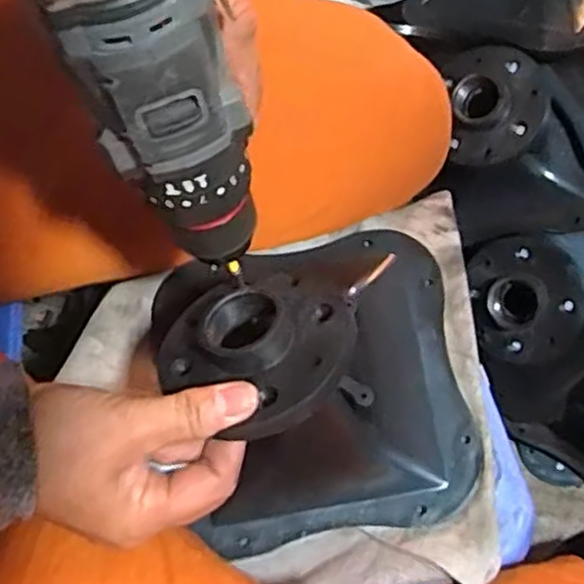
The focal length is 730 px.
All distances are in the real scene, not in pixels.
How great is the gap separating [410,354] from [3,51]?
0.298 metres

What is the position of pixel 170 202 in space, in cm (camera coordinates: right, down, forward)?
(-4.7, -3.5, 28.7)

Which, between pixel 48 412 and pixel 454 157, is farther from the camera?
pixel 454 157

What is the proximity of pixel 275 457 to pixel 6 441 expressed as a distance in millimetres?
179

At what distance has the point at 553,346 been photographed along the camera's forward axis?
561mm

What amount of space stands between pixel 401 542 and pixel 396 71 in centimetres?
29.2

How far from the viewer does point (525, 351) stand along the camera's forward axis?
0.566m

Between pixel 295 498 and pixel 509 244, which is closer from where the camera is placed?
pixel 295 498

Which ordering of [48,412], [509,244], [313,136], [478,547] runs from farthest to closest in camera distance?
[509,244] > [313,136] > [478,547] > [48,412]

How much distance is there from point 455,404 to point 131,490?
0.214 meters

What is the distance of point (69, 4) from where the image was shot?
0.211 m

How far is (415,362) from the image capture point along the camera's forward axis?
1.514 ft

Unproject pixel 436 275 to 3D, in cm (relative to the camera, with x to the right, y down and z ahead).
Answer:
(9.6, -1.1, 48.1)

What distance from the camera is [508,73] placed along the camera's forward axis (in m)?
0.552

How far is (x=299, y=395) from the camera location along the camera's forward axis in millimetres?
335

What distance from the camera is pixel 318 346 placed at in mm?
349

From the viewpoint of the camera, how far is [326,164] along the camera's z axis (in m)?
0.474

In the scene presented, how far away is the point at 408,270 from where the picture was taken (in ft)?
1.579

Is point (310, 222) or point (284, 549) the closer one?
point (284, 549)

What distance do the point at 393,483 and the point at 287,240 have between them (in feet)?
0.543

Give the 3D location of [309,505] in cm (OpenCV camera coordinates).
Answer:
(1.0, 12.3, 43.4)

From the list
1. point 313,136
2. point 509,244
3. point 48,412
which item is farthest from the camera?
point 509,244

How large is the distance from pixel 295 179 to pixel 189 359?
6.06 inches
